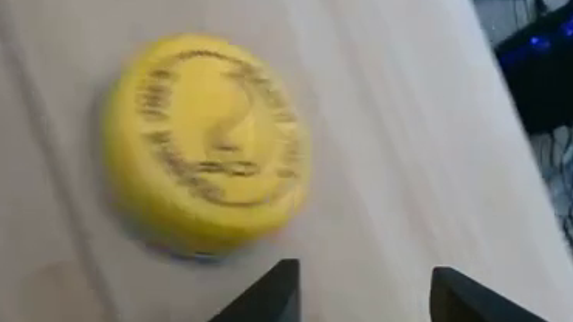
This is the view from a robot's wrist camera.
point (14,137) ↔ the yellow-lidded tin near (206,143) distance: 171 millimeters
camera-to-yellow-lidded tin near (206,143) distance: 105 millimeters
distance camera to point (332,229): 136 millimeters
